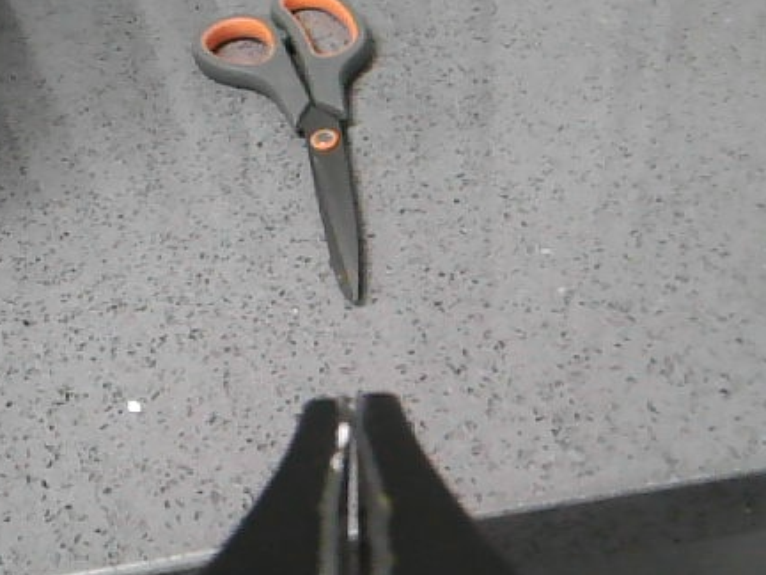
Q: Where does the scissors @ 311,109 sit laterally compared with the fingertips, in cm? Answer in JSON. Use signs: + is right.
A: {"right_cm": -1.3}
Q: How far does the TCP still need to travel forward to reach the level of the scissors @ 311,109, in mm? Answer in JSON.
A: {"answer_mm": 256}
